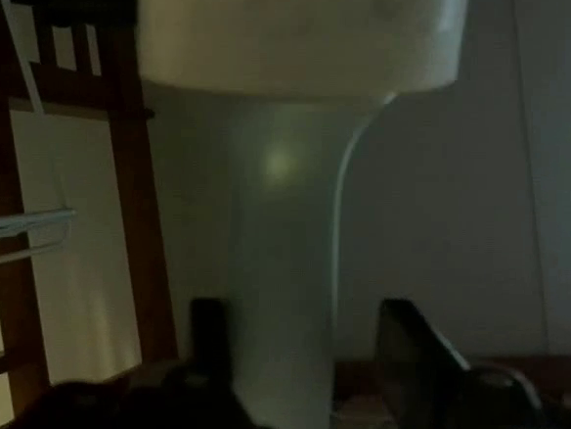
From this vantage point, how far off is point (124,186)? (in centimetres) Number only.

145.8

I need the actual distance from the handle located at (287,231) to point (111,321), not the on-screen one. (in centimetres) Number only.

143.8

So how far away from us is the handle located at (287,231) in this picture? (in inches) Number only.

5.4

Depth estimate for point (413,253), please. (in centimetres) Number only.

134.5

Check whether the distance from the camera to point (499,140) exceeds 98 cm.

yes

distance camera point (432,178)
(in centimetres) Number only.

133.7

